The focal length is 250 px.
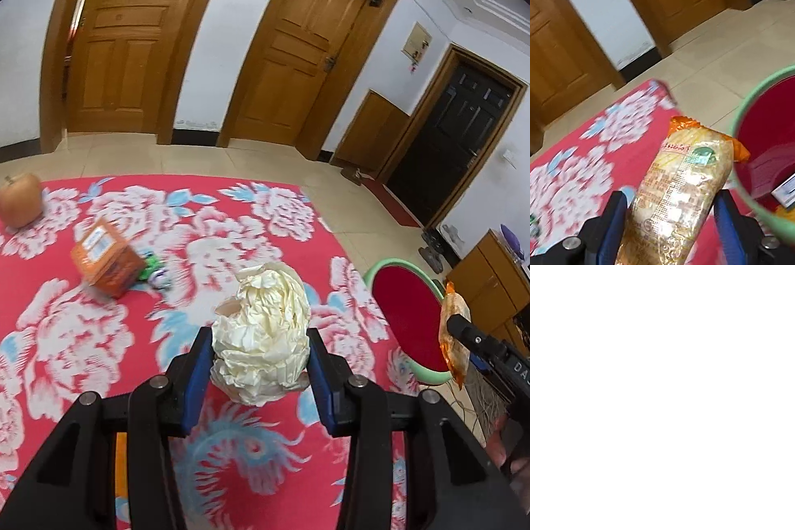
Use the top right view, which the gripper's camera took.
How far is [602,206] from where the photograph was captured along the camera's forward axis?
0.29 metres

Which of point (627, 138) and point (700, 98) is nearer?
point (627, 138)

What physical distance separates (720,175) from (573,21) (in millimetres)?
1777

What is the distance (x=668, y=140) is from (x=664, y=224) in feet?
0.15

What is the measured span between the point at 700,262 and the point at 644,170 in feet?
0.46

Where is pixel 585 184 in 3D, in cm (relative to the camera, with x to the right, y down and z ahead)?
(-11.0, 7.4, 33.4)

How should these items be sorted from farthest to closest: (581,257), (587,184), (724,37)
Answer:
(724,37) > (587,184) > (581,257)

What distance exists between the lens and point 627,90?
1.82m

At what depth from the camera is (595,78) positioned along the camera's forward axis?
201.1 centimetres

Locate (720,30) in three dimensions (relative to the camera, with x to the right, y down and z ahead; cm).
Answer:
(46.2, -81.8, 182.4)

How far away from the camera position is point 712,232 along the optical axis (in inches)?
7.86

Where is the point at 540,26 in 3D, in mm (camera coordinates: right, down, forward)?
(-981, -842, 1663)

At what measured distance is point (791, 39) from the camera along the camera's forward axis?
130.4cm

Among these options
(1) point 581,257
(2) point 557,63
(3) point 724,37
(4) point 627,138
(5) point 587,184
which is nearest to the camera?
(1) point 581,257

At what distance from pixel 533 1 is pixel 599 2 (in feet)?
1.83

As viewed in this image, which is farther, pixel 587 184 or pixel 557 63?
pixel 557 63

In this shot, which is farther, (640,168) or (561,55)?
(561,55)

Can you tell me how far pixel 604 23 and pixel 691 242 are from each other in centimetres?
179.8

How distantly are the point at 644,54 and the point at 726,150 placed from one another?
1851 millimetres

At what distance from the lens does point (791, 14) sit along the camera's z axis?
152.6 centimetres

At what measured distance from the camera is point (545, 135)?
2.02 metres

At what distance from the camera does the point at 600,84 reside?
204.7cm

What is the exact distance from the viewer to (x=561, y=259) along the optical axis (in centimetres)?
6.5
